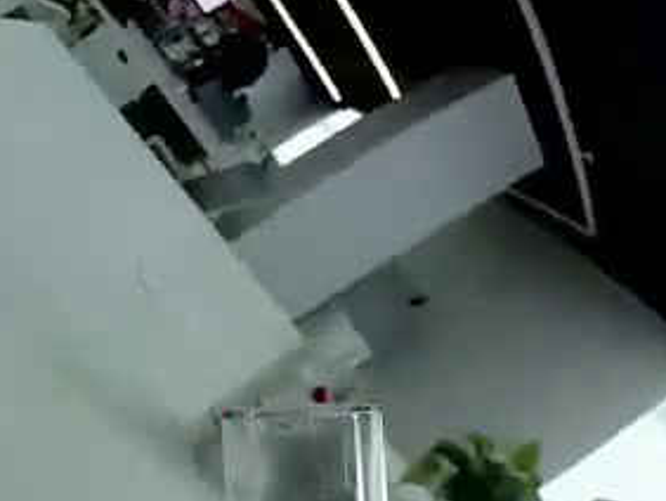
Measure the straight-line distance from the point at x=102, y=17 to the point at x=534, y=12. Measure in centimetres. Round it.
approx 215 cm

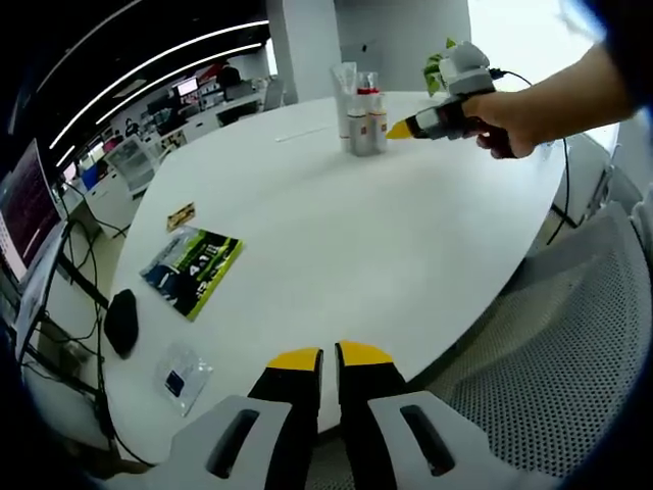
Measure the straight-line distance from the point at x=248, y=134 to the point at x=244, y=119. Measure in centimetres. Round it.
approx 36 cm

